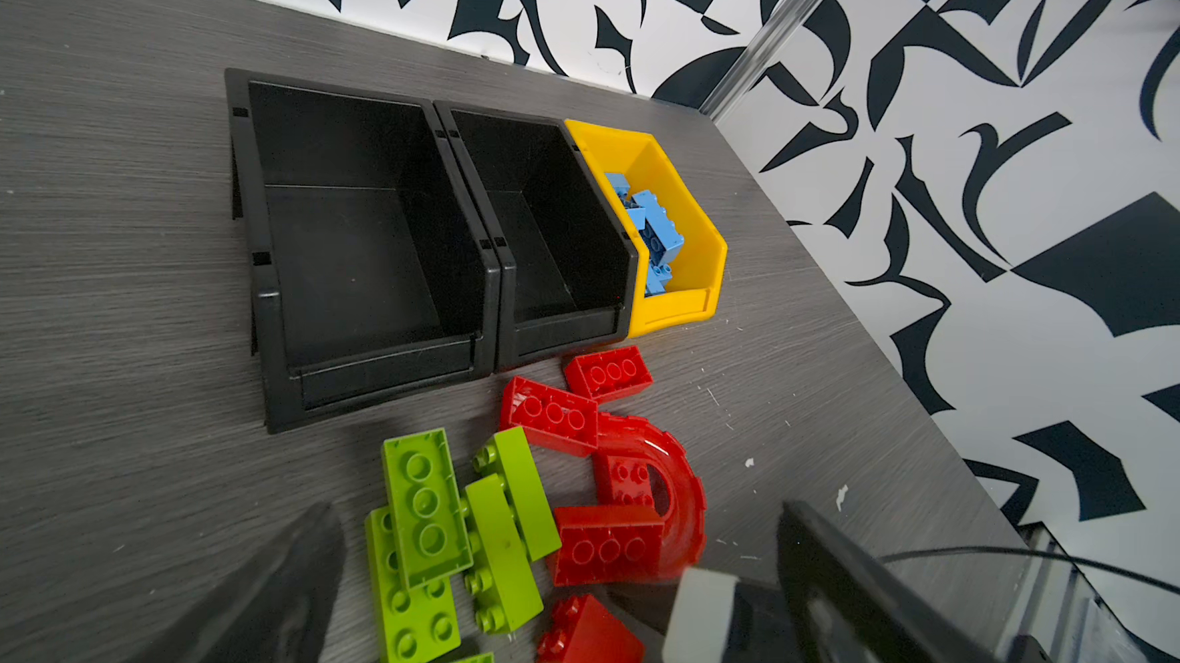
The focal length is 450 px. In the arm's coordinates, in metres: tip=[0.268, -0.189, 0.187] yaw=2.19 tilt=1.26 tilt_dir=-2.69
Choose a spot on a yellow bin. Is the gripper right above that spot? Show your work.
Yellow bin: pixel (616, 152)
Going straight down, the gripper lands at: (385, 635)
Offset right in the image ≈ 0.132 m
Offset up in the image ≈ 0.375 m
Image right, in the arm's axes = (cos(yaw), sin(yaw)) = (cos(2.19), sin(2.19)) = (-0.580, 0.814)
Image up, in the arm's axes = (-sin(yaw), cos(yaw)) = (-0.814, -0.580)
Move = offset right · image right + offset up · image up = 0.132 · (-0.580, 0.814) + 0.375 · (-0.814, -0.580) = (-0.382, -0.110) m
New position = tip + move = (0.268, -0.189) + (-0.382, -0.110) = (-0.114, -0.299) m
Length of the move = √((-0.382)² + (-0.110)²) = 0.398 m
Lined up (within 0.02 m)? 0.398 ≥ 0.02, so no
